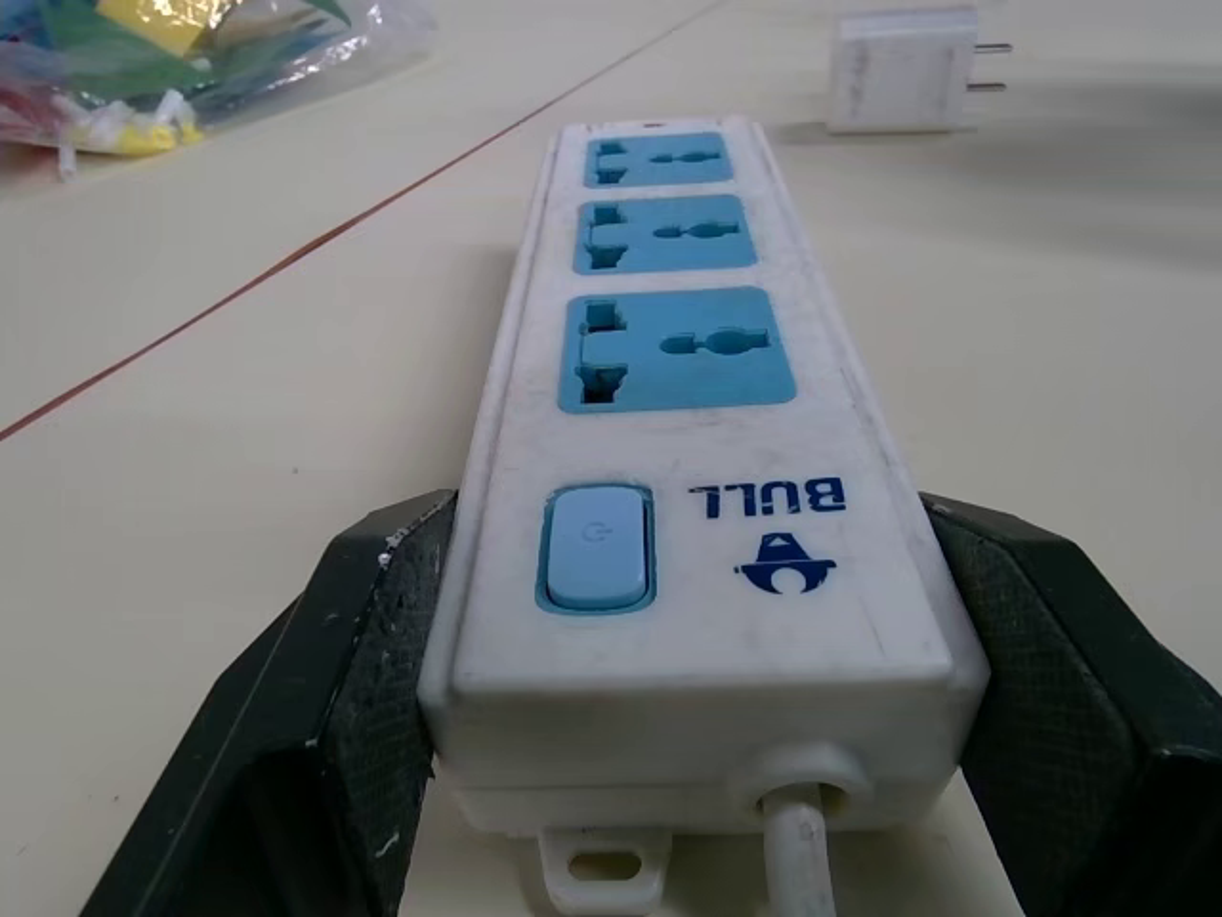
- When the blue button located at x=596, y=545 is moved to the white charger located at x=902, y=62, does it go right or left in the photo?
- right
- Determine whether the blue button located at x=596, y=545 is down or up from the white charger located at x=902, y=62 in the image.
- down
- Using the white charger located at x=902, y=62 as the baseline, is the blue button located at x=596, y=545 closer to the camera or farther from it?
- closer
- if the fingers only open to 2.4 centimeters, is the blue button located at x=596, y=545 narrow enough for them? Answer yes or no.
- yes
